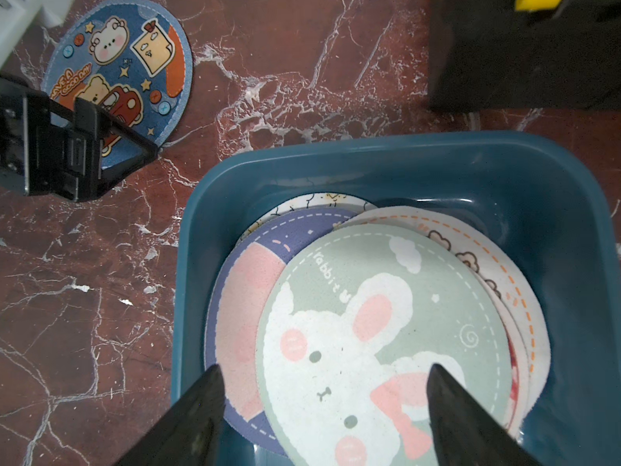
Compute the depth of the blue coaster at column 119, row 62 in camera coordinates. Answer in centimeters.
28

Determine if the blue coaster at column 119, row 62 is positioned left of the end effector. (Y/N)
Y.

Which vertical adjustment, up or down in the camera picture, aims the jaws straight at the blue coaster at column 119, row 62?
up

